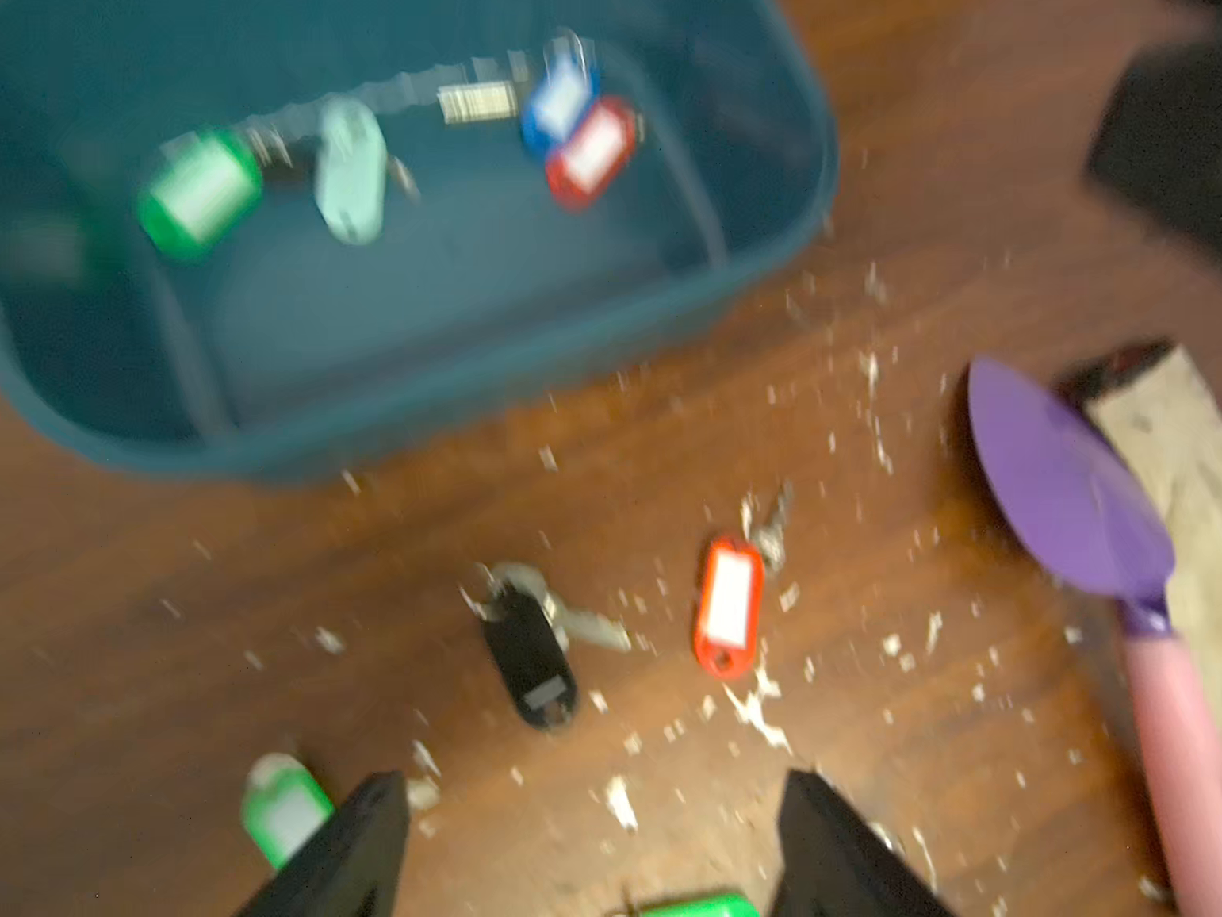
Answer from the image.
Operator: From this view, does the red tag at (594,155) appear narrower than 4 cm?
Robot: Yes.
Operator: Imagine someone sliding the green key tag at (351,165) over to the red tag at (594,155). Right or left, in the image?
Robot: Right.
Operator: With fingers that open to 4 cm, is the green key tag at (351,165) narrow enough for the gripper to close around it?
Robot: Yes.
